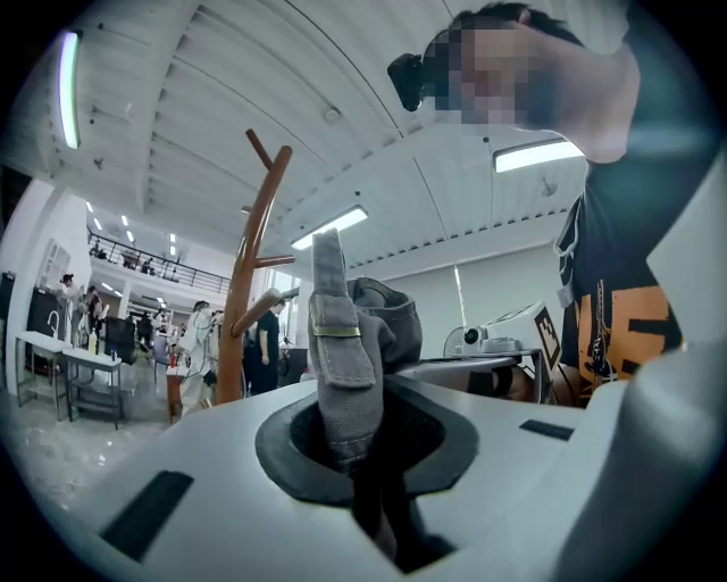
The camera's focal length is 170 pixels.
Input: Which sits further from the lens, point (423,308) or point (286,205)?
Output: point (423,308)
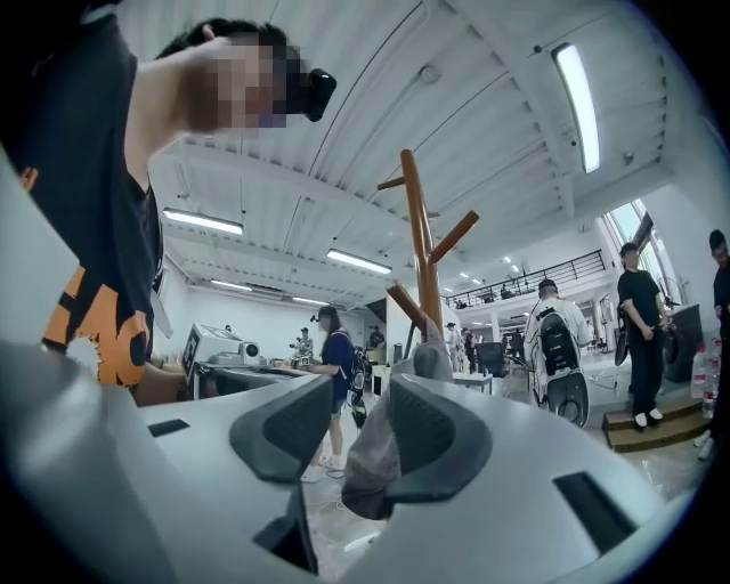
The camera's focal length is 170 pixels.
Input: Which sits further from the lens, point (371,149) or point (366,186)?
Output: point (366,186)
